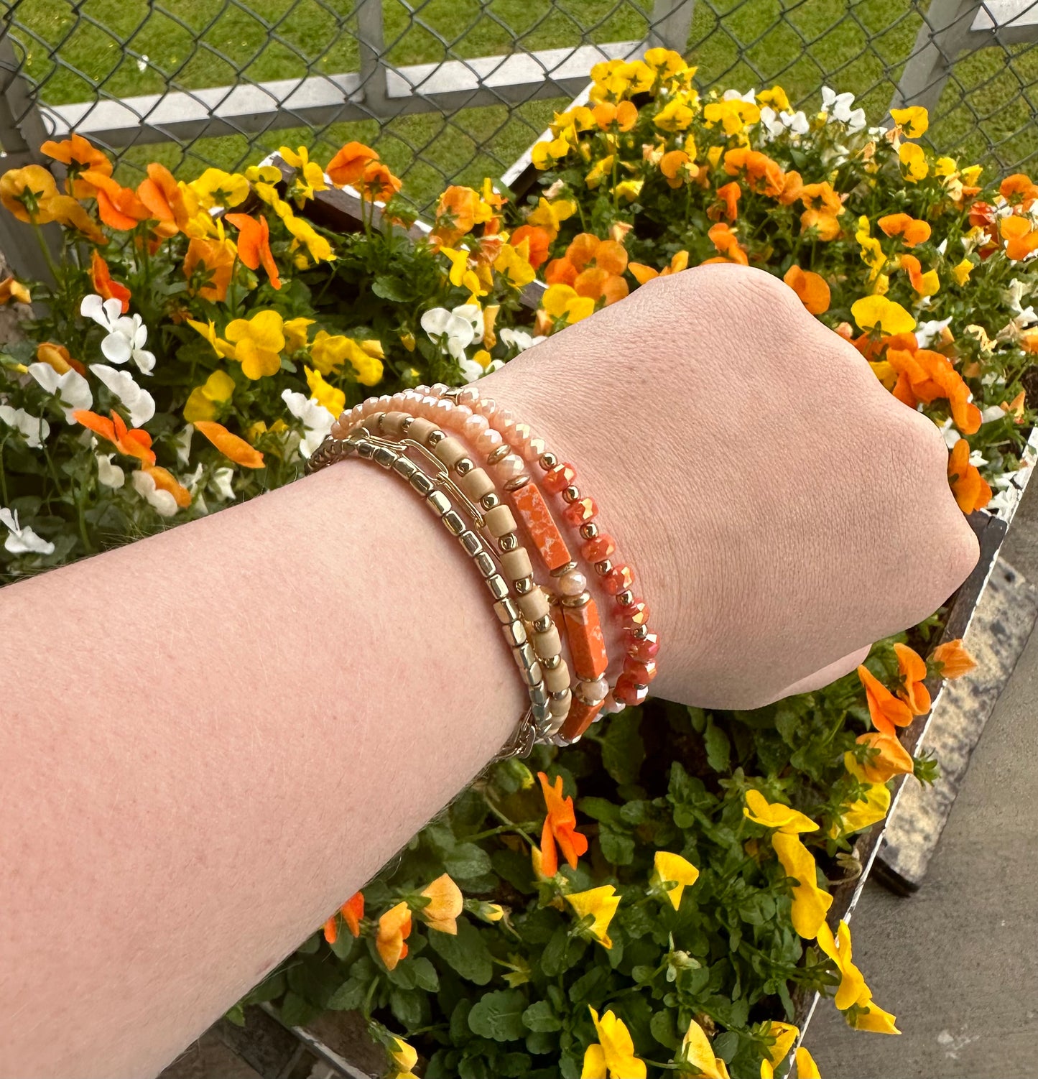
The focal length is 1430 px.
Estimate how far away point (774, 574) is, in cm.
25.5
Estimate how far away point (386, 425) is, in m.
0.230
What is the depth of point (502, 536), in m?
0.219
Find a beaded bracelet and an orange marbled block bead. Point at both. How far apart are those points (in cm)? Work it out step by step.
Beaded bracelet: at (549, 543), depth ≈ 22.3 cm
Orange marbled block bead: at (541, 526), depth ≈ 22.3 cm
Gap in the image plane ≈ 0.3 cm
Depth gap = 22.3 - 22.3 = 0.0 cm
Total distance = √(gap in the image plane² + depth gap²) = √(0.3² + 0.0²) = 0.3 cm
